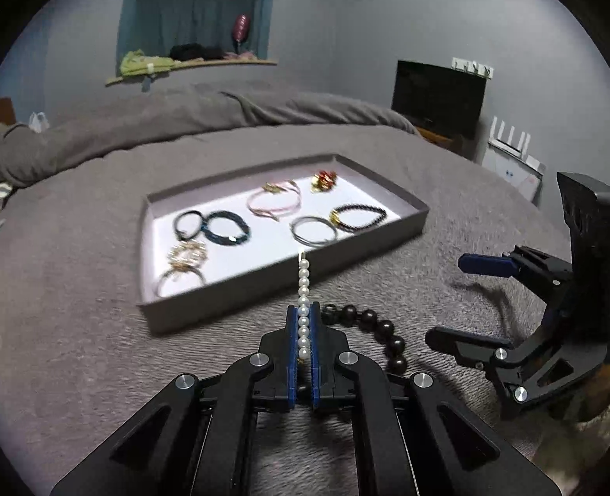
Operator: Please determine whether pixel (301, 188) is closer to the camera than pixel (469, 190).
Robot: Yes.
Operator: Out of pixel (331, 282) and pixel (482, 206), which is closer in?
Robot: Pixel (331, 282).
Operator: Please compute the straight-line distance between pixel (469, 190) and pixel (482, 295). I need it in centimetres. Roughly is fine.
Robot: 33 cm.
Operator: For this image, determine the depth of pixel (482, 295). I need it in centimetres. Roughly is fine.
Robot: 18 cm.
Operator: How much distance separates the camera from pixel (322, 118), in centimetres? Roughly is fine.
Robot: 76 cm.
Operator: What's the depth to pixel (287, 50), in centimetres? Roughly is fine.
Robot: 181 cm.
